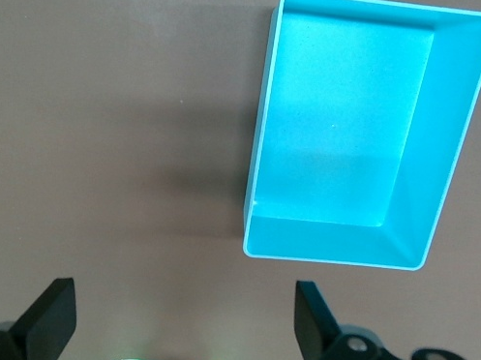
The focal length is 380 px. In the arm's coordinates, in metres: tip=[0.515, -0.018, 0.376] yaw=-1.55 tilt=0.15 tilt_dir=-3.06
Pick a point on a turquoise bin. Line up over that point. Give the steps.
Turquoise bin: at (459, 115)
Spot straight below the gripper: (200, 125)
Error right in the image ~ 0.306 m
Error up in the image ~ 0.028 m
Image right, in the arm's axes = (cos(yaw), sin(yaw)) = (cos(-1.55), sin(-1.55)) = (0.021, -1.000)
Image up, in the arm's axes = (-sin(yaw), cos(yaw)) = (1.000, 0.021)
Move = error right * image right + error up * image up = 0.306 * (0.021, -1.000) + 0.028 * (1.000, 0.021) = (0.034, -0.305) m
Goal = tip + move = (0.515, -0.018) + (0.034, -0.305) = (0.549, -0.323) m
Length of the move = sqrt(0.034**2 + (-0.305)**2) = 0.307 m
Lined up to begin with (within 0.02 m)? 0.307 >= 0.02, so no
